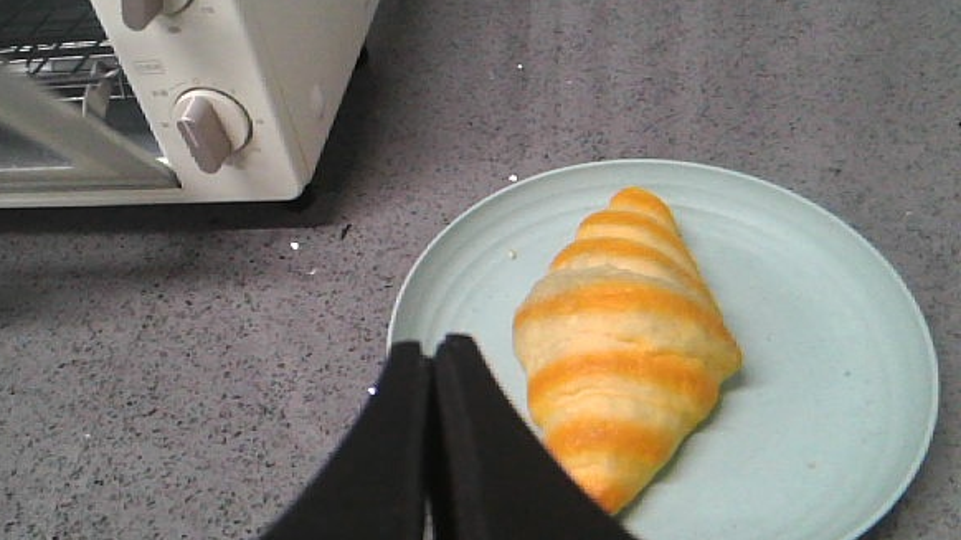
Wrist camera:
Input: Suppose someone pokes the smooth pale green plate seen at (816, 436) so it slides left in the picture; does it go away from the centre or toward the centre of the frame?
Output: toward the centre
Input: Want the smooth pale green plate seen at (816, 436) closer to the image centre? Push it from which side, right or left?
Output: right
